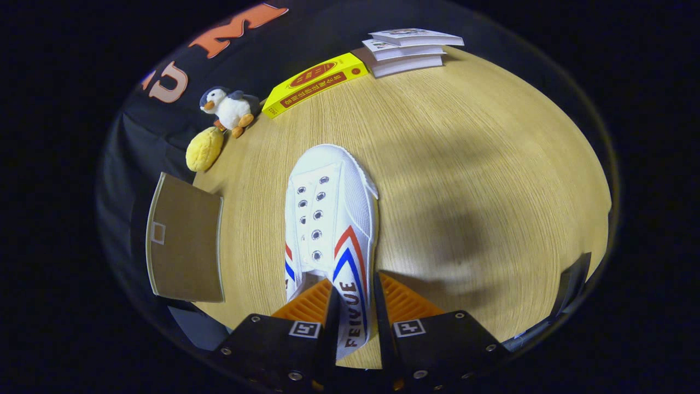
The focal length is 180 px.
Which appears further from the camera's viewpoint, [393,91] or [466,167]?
[393,91]

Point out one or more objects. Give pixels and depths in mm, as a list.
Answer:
- pale wooden table (481, 180): 143 mm
- white shoe (331, 219): 142 mm
- yellow book (314, 83): 294 mm

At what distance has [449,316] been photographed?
65mm

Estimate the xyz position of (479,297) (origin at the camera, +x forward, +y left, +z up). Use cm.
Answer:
(10.9, -10.8, -9.4)

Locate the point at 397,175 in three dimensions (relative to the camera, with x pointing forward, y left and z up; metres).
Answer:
(0.181, -0.043, 0.034)

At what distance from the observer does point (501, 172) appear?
0.14m

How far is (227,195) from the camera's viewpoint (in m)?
0.32

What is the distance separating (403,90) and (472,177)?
20.3 centimetres

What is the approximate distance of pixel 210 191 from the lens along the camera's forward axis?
1.266 ft

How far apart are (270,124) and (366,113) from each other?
24.9 cm

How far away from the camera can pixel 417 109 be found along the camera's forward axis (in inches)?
7.97

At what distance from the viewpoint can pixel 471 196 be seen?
144 mm

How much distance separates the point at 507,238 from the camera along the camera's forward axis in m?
0.12

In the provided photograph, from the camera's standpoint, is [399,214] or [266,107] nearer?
[399,214]

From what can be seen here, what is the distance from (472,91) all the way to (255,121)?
52.1cm

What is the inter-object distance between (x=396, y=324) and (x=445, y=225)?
0.11 meters

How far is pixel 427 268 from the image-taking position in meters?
0.14

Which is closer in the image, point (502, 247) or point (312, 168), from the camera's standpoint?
point (502, 247)
